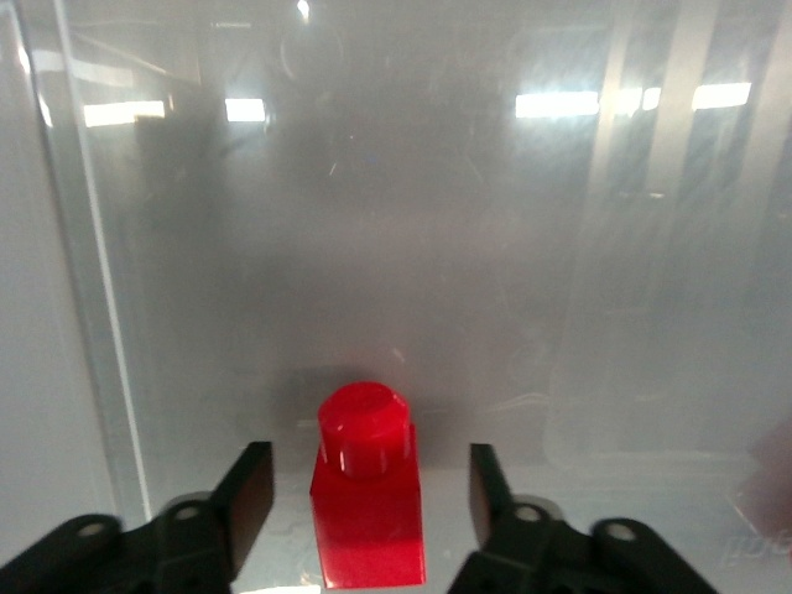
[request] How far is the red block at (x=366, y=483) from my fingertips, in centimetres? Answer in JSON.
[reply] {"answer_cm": 3.6}
